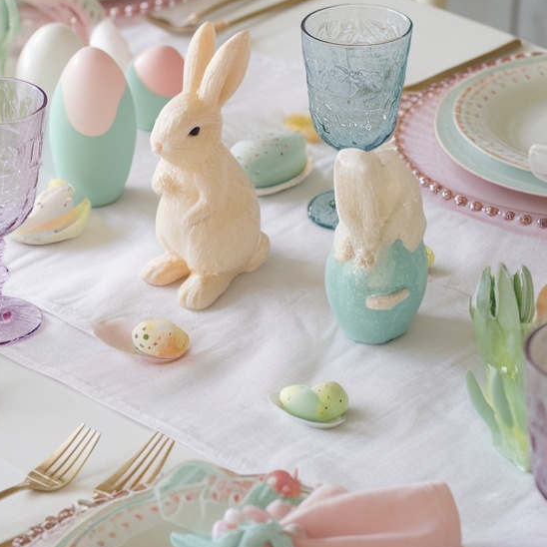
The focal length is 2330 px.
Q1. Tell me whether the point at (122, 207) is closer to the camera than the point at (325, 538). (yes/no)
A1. No.

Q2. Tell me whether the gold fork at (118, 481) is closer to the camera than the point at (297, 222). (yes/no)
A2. Yes.

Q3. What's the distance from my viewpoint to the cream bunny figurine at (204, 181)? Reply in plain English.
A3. Roughly 1.65m from the viewpoint.

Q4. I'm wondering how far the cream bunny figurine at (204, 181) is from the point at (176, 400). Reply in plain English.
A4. Somewhere around 0.17m.

